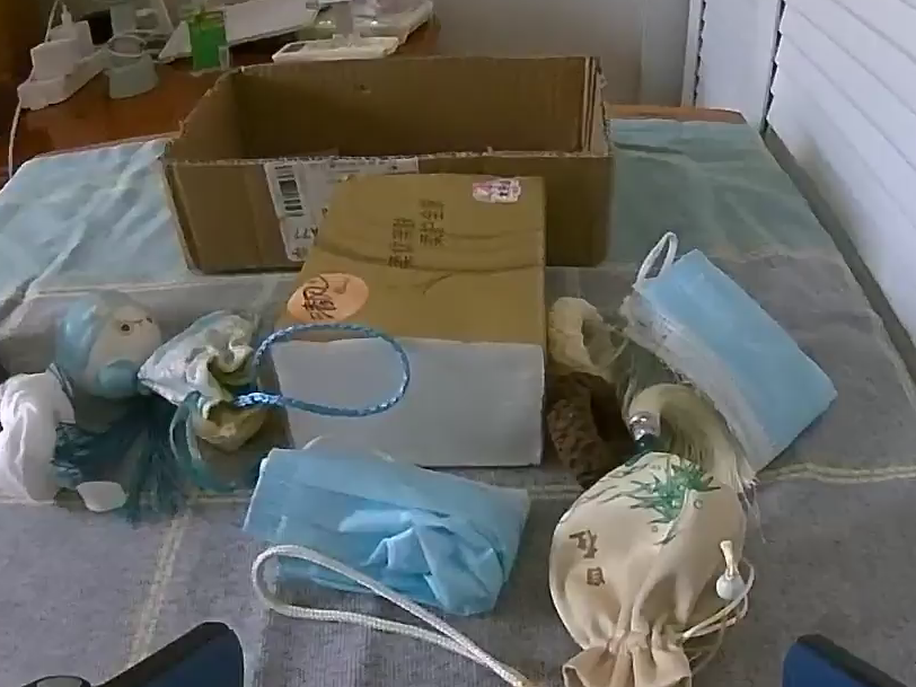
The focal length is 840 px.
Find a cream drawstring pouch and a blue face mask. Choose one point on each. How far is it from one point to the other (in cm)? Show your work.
Cream drawstring pouch: pixel (648, 587), depth ≈ 22.8 cm
Blue face mask: pixel (434, 536), depth ≈ 25.5 cm
Difference in the image plane ≈ 6.2 cm
Depth difference = 25.5 - 22.8 = 2.7 cm
Distance = sqrt(difference in the image plane^2 + depth difference^2) = sqrt(6.2^2 + 2.7^2) = 6.8 cm
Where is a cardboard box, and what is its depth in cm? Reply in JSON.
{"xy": [253, 165], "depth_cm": 37.8}
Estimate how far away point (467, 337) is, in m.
0.280
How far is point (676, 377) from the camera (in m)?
0.309
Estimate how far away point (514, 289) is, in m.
0.300
